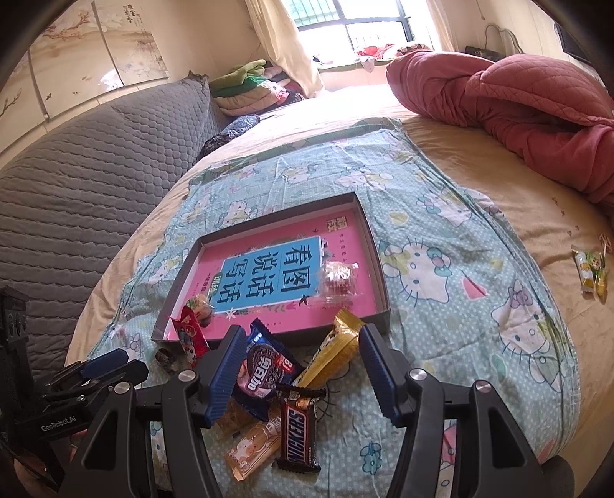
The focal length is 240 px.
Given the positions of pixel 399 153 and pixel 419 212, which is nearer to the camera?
pixel 419 212

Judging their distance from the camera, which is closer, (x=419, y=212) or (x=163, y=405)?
(x=163, y=405)

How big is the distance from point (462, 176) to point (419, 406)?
450 millimetres

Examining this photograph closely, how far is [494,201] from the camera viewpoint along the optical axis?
28.6 cm

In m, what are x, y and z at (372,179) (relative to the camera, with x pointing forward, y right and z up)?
(0.426, 0.133, 0.175)

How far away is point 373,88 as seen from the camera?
112.0 centimetres

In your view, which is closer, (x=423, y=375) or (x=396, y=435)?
(x=423, y=375)

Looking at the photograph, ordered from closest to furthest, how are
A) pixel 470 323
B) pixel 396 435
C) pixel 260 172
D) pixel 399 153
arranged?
pixel 396 435
pixel 470 323
pixel 399 153
pixel 260 172

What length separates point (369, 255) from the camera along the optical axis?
28.5 centimetres

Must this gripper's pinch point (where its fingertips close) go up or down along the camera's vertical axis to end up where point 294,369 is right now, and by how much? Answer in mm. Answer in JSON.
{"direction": "down", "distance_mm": 56}

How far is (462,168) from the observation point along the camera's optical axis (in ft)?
1.21

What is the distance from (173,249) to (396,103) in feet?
3.44

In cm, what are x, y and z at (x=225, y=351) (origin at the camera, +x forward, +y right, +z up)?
(9.5, -3.5, -3.6)

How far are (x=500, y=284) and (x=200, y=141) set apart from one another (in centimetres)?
151.4

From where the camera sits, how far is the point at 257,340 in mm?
205

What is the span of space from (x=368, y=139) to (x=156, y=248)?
0.64 metres

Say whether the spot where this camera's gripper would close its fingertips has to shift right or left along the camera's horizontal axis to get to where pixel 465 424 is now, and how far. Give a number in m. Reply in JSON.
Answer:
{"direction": "right", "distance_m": 0.057}

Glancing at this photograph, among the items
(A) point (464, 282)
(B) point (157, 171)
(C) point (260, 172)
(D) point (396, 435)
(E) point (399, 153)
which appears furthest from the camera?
(B) point (157, 171)

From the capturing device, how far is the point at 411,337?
7.85 inches

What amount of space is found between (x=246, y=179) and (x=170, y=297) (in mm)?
412

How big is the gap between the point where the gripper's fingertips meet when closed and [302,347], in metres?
0.12

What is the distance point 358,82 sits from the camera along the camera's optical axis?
2022mm

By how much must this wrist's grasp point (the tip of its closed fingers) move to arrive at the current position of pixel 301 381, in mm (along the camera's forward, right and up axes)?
(53, -4, -59)

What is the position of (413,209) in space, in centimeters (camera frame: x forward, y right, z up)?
(33.2, 17.0, 9.2)

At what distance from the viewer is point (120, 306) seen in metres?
0.39

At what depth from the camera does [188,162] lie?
41.32 inches

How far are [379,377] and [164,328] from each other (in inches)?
12.52
